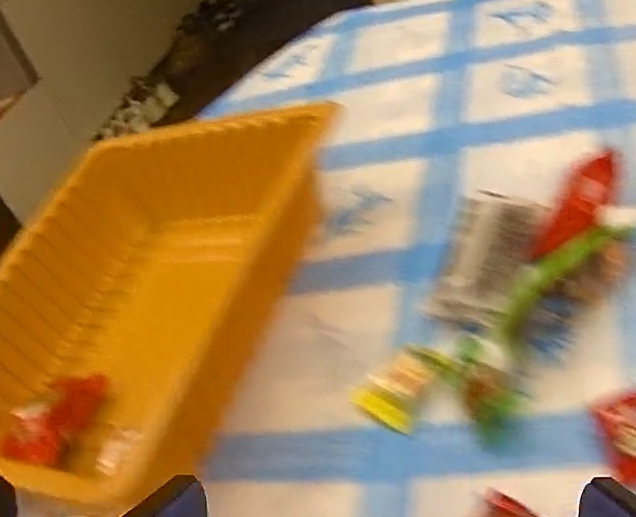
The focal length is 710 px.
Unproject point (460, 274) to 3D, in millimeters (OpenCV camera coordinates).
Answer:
(69, 8, 350)

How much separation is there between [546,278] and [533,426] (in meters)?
0.066

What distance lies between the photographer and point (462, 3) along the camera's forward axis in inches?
25.12

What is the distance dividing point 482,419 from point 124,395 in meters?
0.221

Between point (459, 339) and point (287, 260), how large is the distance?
0.118 meters

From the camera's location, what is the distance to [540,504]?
266 mm

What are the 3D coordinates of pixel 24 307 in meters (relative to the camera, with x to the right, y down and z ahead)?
(-0.197, 0.030, 0.457)

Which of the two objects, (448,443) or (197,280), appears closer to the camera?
(448,443)

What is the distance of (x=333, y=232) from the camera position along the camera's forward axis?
0.449 meters

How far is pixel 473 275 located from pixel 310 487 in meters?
0.128

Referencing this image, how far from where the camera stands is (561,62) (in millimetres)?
502

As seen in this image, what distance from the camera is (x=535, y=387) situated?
30.9 cm

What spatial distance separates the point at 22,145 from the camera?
2199 mm

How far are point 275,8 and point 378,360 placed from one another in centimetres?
299.1

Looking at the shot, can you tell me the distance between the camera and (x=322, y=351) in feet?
1.237

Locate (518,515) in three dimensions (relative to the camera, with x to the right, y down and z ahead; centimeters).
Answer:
(7.6, 9.8, 25.8)

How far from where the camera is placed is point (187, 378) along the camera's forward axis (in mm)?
303

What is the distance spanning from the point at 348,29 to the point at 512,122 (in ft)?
0.889

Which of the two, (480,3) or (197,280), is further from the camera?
(480,3)

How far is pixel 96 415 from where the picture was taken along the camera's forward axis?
0.410 meters

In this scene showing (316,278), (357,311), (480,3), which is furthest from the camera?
(480,3)

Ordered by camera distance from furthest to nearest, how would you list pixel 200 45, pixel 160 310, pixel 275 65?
1. pixel 200 45
2. pixel 275 65
3. pixel 160 310
